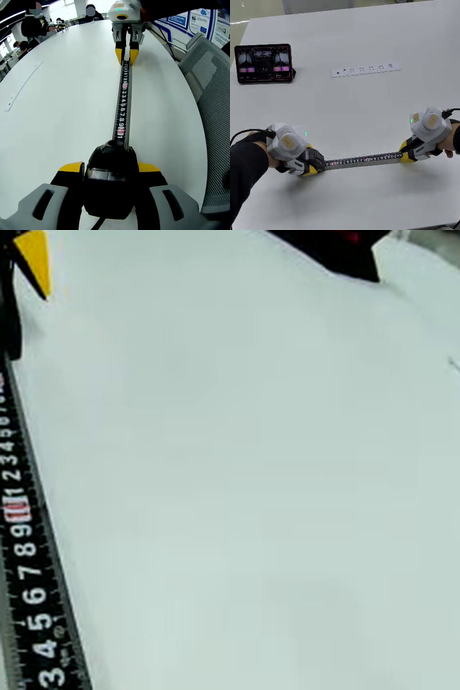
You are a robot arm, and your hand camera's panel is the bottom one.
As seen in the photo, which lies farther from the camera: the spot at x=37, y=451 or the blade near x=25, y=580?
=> The spot at x=37, y=451
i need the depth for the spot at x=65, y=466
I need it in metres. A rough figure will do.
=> 0.19 m
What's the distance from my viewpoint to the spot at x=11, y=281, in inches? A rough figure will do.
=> 9 in
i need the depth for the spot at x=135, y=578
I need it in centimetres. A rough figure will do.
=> 16 cm
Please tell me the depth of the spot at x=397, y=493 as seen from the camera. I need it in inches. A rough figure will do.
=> 9 in
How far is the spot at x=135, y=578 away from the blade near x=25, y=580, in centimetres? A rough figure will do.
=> 4 cm
